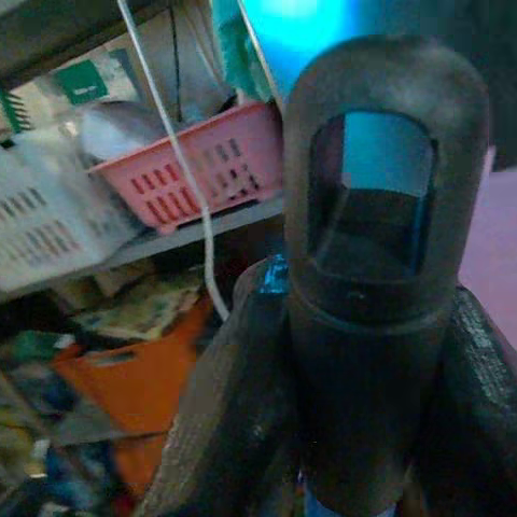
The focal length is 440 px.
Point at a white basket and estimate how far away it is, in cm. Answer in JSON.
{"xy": [47, 220], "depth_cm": 59.5}
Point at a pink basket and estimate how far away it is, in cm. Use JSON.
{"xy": [234, 150], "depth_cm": 53.5}
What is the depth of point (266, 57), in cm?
27.5
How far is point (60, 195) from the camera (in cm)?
57.7
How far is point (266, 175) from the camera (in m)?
0.552
